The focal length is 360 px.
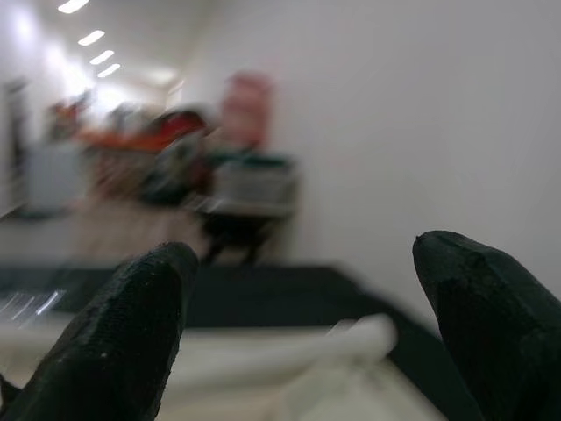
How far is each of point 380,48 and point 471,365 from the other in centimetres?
83.7

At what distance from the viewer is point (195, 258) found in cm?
10.4

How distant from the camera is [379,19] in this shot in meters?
0.795

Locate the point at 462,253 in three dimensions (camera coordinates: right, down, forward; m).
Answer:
(0.040, 0.009, 0.079)

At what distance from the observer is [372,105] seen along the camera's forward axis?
80.2 centimetres

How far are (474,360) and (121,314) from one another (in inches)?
2.78

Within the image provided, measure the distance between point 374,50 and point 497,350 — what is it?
851mm

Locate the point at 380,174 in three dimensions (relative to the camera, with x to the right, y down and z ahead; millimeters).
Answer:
(210, -82, 775)

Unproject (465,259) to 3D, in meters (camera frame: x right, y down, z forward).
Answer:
(0.040, 0.010, 0.077)

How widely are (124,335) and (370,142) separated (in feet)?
2.592

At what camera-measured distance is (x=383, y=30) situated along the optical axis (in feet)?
2.583

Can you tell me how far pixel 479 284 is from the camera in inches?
2.84

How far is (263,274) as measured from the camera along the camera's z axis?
0.901 metres

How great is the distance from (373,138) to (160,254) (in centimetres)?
76.6

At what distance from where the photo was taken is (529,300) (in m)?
0.065

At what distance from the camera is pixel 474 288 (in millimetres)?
73

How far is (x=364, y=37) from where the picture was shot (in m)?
0.827

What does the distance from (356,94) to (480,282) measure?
0.831 metres
